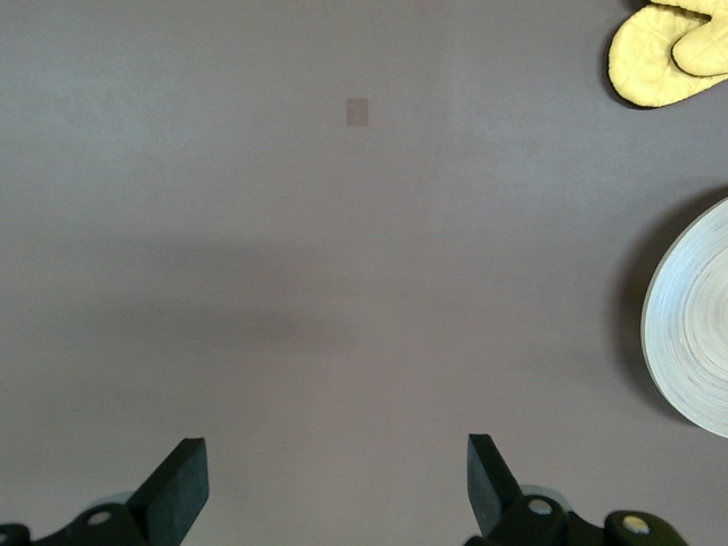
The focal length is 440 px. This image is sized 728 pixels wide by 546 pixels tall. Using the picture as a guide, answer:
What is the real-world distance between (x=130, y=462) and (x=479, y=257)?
52.4cm

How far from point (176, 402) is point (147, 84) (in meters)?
0.38

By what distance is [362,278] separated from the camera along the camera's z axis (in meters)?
0.52

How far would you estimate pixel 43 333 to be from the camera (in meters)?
0.55

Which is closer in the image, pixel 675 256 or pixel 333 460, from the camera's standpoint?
pixel 675 256

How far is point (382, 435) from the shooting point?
558 millimetres

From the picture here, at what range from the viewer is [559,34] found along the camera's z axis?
462 millimetres

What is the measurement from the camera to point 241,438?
1.860ft

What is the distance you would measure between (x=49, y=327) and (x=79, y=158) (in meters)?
0.21

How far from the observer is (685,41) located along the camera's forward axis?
0.43 metres

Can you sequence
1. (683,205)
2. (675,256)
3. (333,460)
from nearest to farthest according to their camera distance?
(675,256) → (683,205) → (333,460)

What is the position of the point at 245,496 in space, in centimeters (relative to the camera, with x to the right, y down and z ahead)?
(-16.3, 29.1, 58.4)

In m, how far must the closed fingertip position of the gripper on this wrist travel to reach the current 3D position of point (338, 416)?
0.41

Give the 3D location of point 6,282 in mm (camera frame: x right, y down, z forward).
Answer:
(-446, 6, 539)

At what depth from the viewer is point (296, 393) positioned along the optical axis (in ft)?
1.81

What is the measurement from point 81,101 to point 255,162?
208 millimetres

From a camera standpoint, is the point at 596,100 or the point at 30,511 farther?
the point at 30,511

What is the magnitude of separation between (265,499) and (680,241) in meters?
0.58

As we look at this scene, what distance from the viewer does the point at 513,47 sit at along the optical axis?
46.6cm

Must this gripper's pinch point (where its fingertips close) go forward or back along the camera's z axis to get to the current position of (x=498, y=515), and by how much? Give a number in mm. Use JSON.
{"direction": "back", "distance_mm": 51}

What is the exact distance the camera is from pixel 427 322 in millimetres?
526

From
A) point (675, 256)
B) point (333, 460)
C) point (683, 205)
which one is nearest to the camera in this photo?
point (675, 256)

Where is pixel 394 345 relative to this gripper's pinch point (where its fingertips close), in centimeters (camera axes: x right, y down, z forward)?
(4.2, 1.9, 36.9)

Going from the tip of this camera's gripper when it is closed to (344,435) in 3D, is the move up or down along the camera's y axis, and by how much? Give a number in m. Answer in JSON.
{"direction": "down", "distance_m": 0.138}

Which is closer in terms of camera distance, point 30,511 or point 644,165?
point 644,165

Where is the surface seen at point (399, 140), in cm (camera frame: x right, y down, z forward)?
(3.6, -15.2, 48.8)

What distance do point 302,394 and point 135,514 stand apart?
17.65 inches
